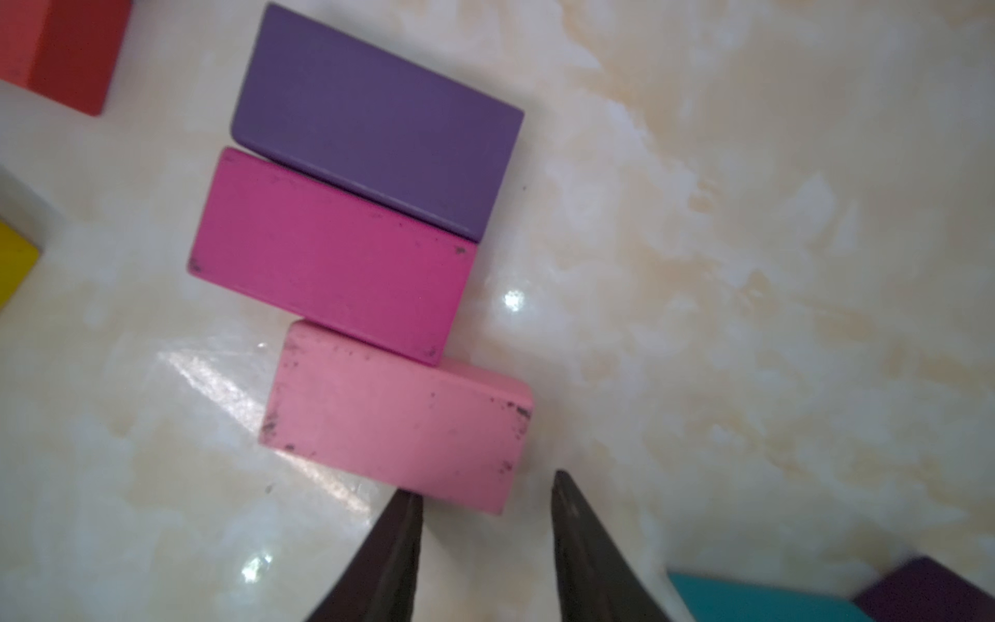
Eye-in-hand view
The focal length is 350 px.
### Roughly how long would you say the purple block located at (343, 113) is? Answer in inches. Tell me briefly.
Maybe 2.4 inches.

